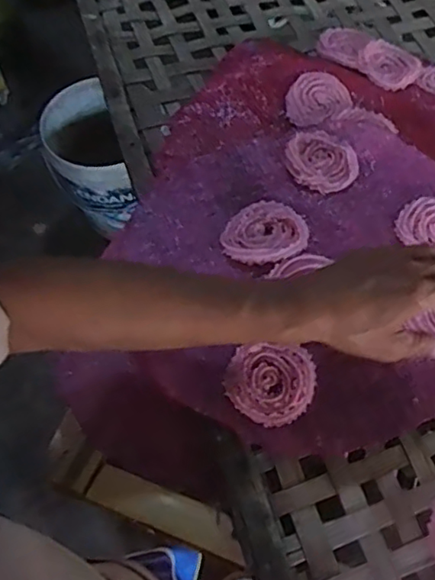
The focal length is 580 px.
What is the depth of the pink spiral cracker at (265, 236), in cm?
54.9
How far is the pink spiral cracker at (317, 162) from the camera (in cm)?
59.7
